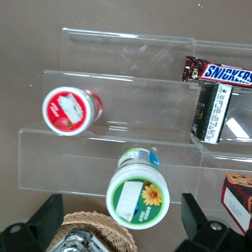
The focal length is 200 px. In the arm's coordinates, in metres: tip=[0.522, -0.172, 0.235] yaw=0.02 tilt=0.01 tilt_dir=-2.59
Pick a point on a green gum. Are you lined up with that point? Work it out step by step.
Green gum: at (138, 199)
Spot straight below the gripper: (124, 187)
Offset right in the image ≈ 0.011 m
Offset up in the image ≈ -0.011 m
Image right, in the arm's axes = (cos(yaw), sin(yaw)) = (cos(0.02), sin(0.02)) = (1.000, 0.020)
Image up, in the arm's axes = (-sin(yaw), cos(yaw)) = (-0.020, 1.000)
Move = offset right · image right + offset up · image up = 0.011 · (1.000, 0.020) + (-0.011) · (-0.020, 1.000) = (0.011, -0.011) m
New position = tip + move = (0.522, -0.172) + (0.011, -0.011) = (0.533, -0.183) m
Distance to move = √(0.011² + (-0.011)²) = 0.016 m
Lined up (within 0.02 m)? 0.016 < 0.02, so yes
